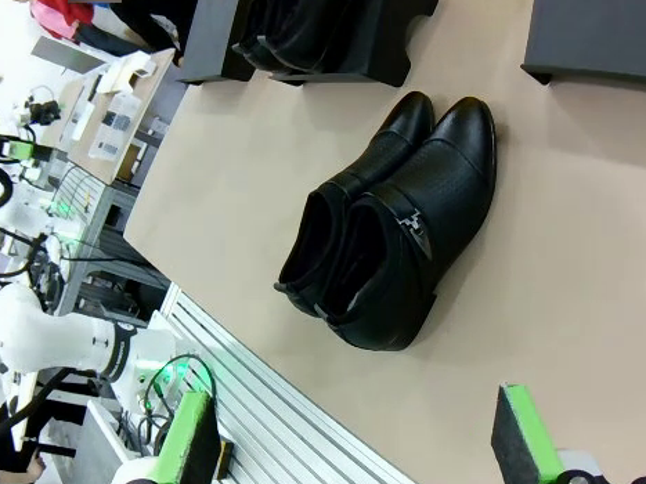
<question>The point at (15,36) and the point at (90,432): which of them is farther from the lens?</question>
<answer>The point at (15,36) is the farther one.</answer>
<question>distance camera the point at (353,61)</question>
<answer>It's about 589 mm away.</answer>
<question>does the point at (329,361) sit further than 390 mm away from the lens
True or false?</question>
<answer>True.</answer>
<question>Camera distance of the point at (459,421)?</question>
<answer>Estimated at 412 mm.</answer>
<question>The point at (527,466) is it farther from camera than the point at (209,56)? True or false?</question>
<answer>False.</answer>
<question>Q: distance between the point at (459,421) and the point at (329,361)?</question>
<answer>Roughly 177 mm in a straight line.</answer>
